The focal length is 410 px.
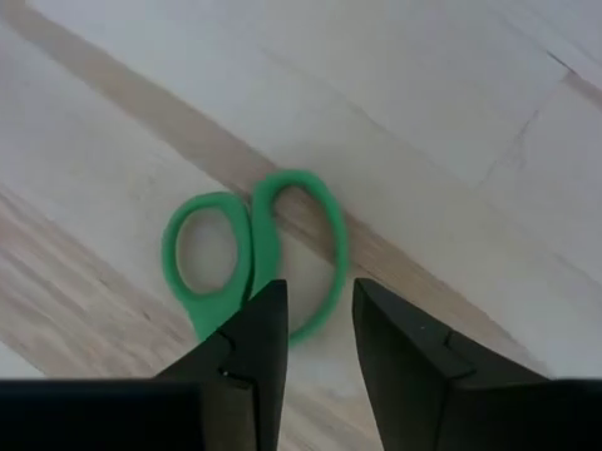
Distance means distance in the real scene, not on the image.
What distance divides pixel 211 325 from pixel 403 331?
0.226ft

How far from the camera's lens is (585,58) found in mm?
121

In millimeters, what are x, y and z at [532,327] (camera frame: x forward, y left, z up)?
(127, -71, -32)

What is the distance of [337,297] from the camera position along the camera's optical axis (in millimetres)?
125

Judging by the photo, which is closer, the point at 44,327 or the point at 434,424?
the point at 434,424

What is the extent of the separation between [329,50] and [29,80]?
9.8 centimetres

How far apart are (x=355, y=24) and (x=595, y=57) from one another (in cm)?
7.1

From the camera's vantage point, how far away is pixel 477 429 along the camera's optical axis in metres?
0.051

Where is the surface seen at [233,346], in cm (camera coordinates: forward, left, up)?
(6.7, 1.1, -2.0)

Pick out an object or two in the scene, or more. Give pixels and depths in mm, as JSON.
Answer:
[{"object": "green scissors", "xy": [255, 254], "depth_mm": 124}]

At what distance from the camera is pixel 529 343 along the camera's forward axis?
0.416 feet

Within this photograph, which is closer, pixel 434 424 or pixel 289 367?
pixel 434 424

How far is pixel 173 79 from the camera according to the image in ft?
0.417

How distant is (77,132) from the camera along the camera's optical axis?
130mm

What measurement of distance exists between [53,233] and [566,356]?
6.65 inches

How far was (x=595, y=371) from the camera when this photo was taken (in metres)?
0.126

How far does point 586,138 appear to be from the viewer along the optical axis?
0.402 feet
